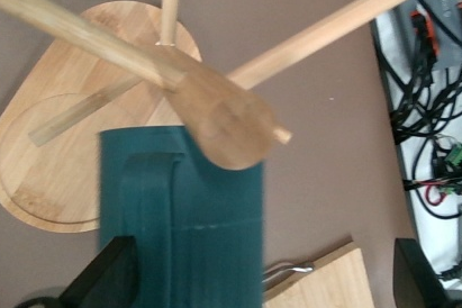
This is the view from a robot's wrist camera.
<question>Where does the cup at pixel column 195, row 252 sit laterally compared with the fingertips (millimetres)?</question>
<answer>Left by 24 millimetres.</answer>
